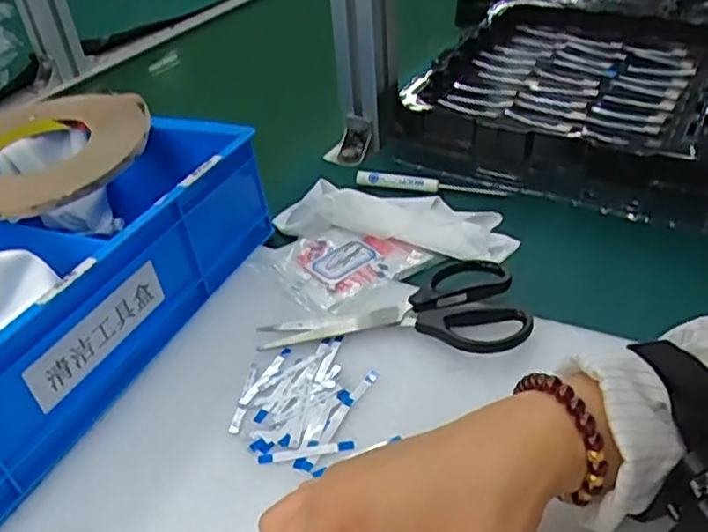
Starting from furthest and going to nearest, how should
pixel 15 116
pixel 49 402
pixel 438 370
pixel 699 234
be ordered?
pixel 15 116, pixel 699 234, pixel 438 370, pixel 49 402

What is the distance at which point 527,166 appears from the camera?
540 mm

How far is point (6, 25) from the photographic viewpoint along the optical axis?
2.699 feet

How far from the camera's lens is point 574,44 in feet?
2.28

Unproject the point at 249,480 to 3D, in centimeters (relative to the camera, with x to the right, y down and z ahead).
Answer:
(-5.3, 10.9, 34.3)

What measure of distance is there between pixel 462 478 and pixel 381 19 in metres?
0.42

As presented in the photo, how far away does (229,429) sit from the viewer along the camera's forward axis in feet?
1.20

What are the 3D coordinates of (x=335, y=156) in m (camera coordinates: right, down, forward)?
(-0.017, -0.101, 0.619)

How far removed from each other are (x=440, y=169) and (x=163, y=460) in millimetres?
333

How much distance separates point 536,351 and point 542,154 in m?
0.19

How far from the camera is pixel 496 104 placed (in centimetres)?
62.3

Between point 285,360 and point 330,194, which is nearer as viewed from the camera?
point 285,360

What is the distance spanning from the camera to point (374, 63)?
0.58m

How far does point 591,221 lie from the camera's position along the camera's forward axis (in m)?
0.52

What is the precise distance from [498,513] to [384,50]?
43.2 cm

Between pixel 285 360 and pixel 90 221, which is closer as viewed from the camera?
pixel 285 360

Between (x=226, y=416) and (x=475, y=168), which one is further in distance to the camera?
(x=475, y=168)

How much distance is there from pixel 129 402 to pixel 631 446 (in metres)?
0.27

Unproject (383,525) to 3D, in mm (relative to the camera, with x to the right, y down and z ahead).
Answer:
(11, 97, 251)

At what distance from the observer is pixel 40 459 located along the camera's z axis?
1.159 feet

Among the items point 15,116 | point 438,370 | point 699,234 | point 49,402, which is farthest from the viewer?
point 15,116

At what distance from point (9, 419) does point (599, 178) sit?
41.4 cm

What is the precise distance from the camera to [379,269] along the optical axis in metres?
0.47
